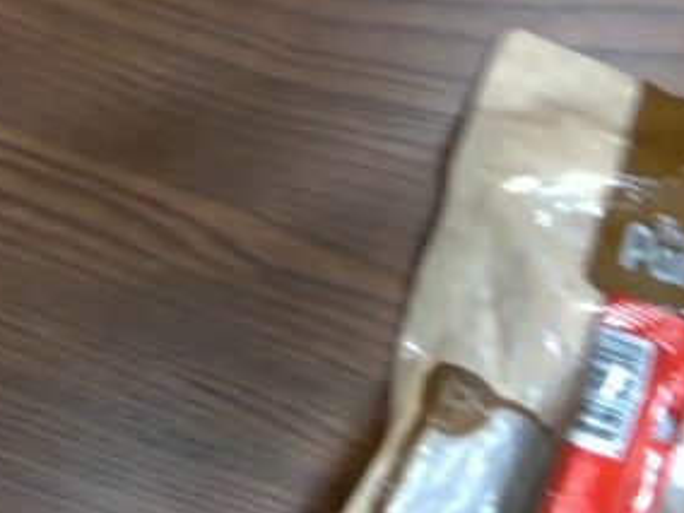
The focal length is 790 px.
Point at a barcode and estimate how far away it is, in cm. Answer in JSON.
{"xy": [622, 352], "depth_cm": 20.9}
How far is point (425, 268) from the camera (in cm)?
23.3
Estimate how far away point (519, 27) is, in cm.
23.3
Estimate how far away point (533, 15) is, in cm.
23.3
